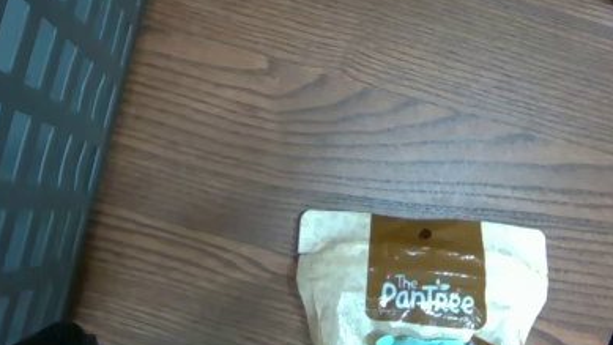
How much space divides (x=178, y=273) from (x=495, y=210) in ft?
0.69

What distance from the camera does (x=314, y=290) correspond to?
304mm

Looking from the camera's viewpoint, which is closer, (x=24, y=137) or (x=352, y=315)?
(x=24, y=137)

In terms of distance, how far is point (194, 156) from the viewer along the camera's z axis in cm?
34.0

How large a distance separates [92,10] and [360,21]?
0.579 ft

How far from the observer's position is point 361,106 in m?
0.34

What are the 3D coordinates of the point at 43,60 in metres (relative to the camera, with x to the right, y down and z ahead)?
(-0.102, -0.044, 0.205)

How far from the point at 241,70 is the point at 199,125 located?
0.05 m

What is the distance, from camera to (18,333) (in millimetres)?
236

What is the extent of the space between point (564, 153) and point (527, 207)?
4.6 centimetres

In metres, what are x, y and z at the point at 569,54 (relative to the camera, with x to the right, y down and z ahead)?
(0.184, -0.083, 0.345)

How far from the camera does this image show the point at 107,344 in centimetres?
32.7

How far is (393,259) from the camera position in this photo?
0.30 m

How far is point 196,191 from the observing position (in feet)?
1.11

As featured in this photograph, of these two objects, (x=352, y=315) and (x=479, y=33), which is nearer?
(x=352, y=315)

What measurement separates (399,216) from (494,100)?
0.10 metres

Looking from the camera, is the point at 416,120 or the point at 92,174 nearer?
the point at 92,174

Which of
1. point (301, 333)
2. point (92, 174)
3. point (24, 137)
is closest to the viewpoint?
point (24, 137)

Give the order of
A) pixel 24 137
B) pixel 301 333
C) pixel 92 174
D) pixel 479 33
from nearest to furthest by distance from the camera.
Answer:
1. pixel 24 137
2. pixel 92 174
3. pixel 301 333
4. pixel 479 33

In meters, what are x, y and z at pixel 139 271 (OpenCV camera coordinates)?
(-0.105, 0.063, 0.332)

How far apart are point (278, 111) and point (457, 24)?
0.14 m

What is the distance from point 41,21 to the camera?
0.647 feet

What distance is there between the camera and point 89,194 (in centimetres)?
29.1
